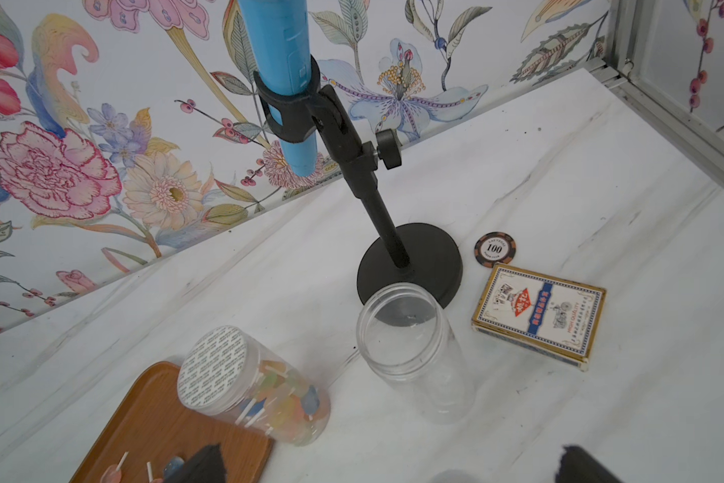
### If we cropped this photo down to only its left half, would the card box at 538,313 still be in it?
no

### Which side of the image, left or right, is nearer to the foil-sealed candy jar at 253,387?
left

### Were the foil-sealed candy jar at 253,387 exchanged with an item placed at the very middle of the picture, in which direction, left or right, would the item be carried?
left

### Splitting the image down the middle, would the left piece hold less or more of the poker chip at 495,247 than the right piece?
less

